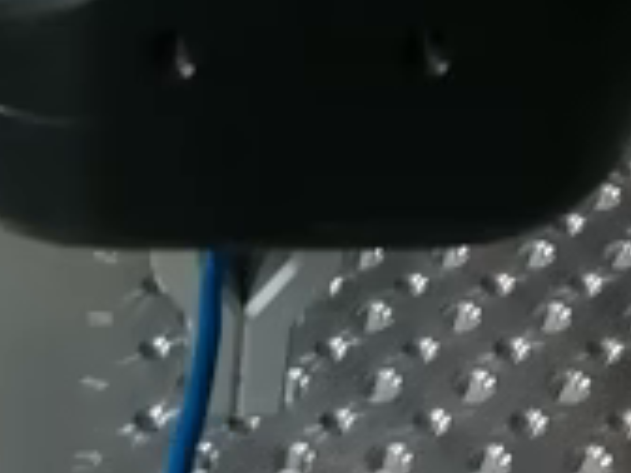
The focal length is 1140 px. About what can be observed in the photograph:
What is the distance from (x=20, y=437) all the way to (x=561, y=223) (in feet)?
0.463

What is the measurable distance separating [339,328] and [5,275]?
0.266 ft

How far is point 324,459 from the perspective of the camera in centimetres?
23.7

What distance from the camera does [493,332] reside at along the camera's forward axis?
26.6 cm

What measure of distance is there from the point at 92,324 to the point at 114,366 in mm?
13

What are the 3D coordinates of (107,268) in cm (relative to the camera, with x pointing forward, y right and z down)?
(27.3, -5.0, 0.7)

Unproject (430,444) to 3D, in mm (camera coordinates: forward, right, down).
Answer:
(242, 24, 44)

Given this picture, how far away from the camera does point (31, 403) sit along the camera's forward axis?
0.242 meters

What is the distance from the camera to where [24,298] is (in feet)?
0.865

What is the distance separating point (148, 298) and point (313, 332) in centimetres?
4.0

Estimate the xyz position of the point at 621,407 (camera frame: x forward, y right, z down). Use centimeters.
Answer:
(25.4, 6.5, 3.7)

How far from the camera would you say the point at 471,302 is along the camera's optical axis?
0.894ft

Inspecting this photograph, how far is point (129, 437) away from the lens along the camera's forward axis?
23.8 centimetres

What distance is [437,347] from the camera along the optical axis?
10.31 inches

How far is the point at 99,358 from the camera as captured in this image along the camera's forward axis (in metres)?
0.252

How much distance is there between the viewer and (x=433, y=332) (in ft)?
0.868

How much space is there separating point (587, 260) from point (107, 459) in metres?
0.126
